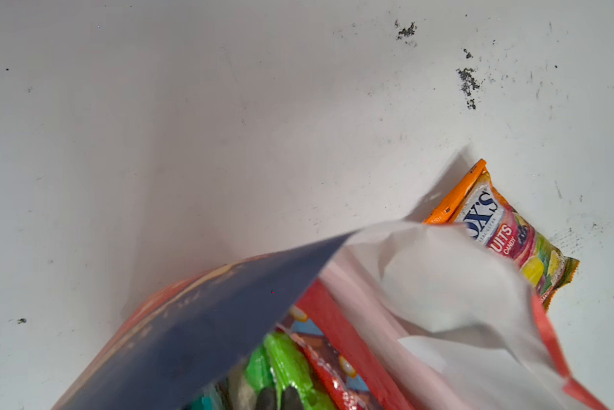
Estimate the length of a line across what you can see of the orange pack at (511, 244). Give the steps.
Physical size ≈ 15.1 cm
Edge pixels: (452, 190), (559, 287)
Size in the image = √((559 − 452)² + (287 − 190)²) = 144 px
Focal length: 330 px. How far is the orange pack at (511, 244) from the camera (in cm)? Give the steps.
Depth = focal length × physical size / size in the image = 330 × 15.1 / 144 = 34.6 cm
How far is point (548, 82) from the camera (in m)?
0.402
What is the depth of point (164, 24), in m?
0.320
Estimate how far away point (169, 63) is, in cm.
31.8
